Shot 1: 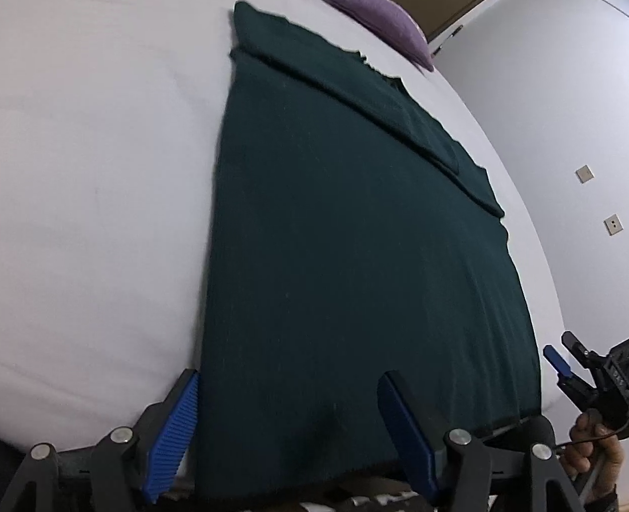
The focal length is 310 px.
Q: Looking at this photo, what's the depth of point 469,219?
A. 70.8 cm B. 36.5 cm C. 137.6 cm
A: B
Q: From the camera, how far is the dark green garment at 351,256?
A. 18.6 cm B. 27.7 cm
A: A
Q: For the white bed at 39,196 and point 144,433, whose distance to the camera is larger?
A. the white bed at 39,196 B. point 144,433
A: A
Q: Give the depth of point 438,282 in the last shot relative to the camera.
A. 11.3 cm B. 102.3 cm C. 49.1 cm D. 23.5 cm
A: D
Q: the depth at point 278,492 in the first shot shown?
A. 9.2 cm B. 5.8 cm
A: A
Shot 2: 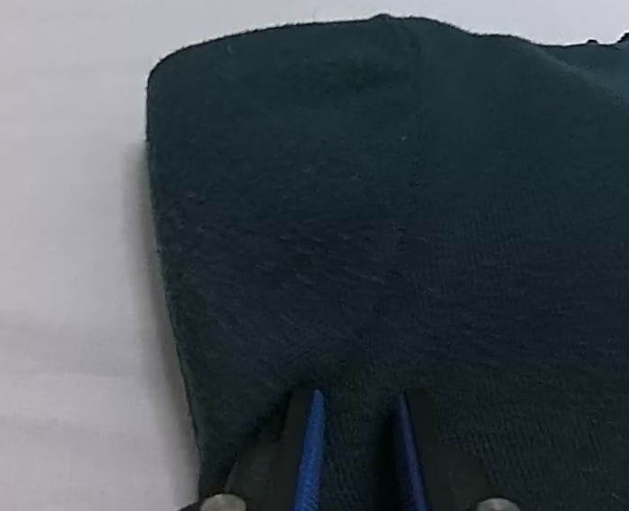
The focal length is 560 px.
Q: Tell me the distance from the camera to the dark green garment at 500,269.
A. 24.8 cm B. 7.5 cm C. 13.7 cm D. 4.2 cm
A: C
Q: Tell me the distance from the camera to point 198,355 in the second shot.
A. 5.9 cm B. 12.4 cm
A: B
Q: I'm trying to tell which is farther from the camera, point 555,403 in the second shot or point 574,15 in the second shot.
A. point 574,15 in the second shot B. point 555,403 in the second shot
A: A
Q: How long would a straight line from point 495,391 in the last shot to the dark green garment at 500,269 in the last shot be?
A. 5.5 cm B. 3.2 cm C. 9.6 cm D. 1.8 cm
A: B
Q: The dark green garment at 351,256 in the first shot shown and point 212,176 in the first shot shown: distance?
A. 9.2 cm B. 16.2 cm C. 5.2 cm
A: A
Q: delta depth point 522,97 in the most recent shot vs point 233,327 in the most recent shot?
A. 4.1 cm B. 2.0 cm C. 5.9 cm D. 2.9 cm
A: A
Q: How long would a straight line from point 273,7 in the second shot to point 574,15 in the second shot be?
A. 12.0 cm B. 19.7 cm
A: B
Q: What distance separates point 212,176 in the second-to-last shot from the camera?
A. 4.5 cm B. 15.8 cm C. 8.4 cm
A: B
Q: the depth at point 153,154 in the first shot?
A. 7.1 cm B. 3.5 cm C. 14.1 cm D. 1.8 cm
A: C
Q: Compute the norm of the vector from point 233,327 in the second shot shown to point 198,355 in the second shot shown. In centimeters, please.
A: 1.0 cm
